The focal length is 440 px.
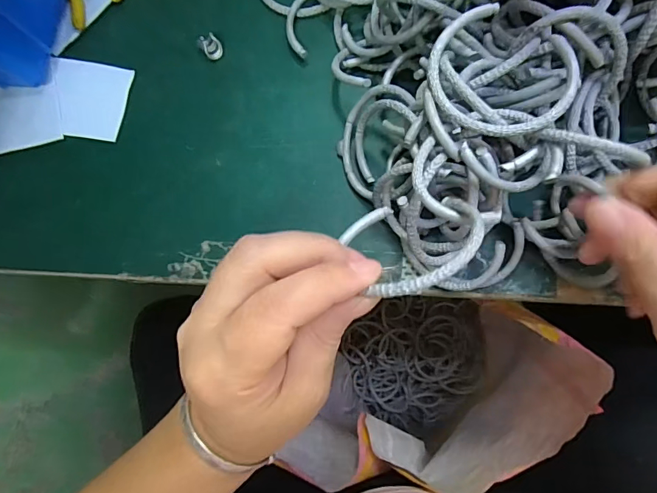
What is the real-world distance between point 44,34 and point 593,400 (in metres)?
0.451

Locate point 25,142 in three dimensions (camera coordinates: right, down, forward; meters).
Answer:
(-0.204, -0.070, 0.298)

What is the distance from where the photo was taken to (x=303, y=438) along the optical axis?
42.5 cm

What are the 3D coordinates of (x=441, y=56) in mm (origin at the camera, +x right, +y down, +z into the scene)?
(53, -88, 206)

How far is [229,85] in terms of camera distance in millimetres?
297

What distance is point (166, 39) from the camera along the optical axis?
30.3 centimetres

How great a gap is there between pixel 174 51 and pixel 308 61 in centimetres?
9.3

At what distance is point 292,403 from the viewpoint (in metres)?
0.178

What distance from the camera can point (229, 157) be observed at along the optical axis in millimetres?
288

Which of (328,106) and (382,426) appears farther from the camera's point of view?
(382,426)

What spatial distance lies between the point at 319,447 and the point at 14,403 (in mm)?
972

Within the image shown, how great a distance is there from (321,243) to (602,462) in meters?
0.345

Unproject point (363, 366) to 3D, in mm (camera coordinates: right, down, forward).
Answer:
(48, 165, 612)

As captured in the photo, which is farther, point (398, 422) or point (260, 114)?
point (398, 422)

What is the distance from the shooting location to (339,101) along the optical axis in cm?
28.6

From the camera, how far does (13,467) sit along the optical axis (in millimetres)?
1059

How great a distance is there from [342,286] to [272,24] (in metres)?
0.221

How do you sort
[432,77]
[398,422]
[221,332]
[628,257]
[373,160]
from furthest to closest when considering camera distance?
[398,422] > [373,160] > [432,77] > [628,257] > [221,332]

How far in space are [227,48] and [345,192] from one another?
0.427 feet

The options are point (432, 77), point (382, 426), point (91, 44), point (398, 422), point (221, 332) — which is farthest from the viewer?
point (398, 422)

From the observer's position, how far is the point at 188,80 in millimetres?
297

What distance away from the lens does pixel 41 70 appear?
297 millimetres

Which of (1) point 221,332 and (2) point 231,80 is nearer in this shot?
(1) point 221,332
